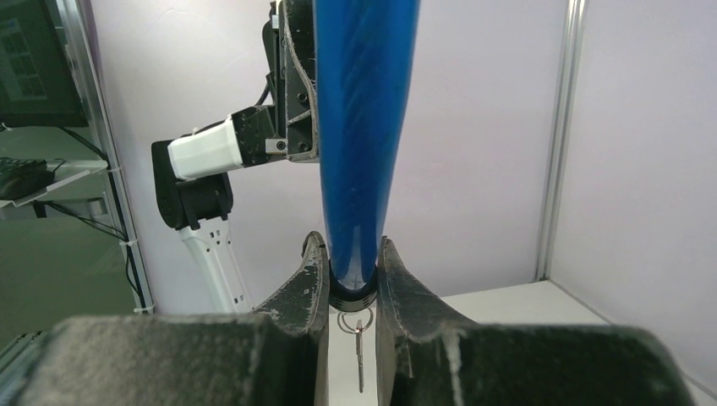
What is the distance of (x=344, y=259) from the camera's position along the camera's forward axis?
9.6 centimetres

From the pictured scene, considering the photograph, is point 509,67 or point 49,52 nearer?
point 49,52

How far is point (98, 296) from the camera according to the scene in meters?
0.844

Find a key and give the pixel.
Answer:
(359, 355)

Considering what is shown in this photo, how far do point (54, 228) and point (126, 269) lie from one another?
0.620 feet

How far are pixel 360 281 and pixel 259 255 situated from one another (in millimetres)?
805

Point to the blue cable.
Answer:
[359, 127]

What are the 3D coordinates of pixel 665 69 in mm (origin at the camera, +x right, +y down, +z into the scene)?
(555, -243, 658)

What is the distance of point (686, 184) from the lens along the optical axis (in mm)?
641

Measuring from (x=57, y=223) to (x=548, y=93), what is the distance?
1162mm

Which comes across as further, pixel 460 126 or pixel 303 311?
pixel 460 126

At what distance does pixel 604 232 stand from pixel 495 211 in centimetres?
24.4

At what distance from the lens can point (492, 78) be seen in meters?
0.842

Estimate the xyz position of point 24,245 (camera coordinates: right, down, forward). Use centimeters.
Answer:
(-76.8, 9.7, 82.2)

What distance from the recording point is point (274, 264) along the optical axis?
0.882 m

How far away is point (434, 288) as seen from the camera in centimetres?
99.2

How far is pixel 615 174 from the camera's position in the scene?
30.76 inches

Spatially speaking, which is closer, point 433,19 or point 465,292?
point 433,19

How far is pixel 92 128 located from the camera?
0.685 m
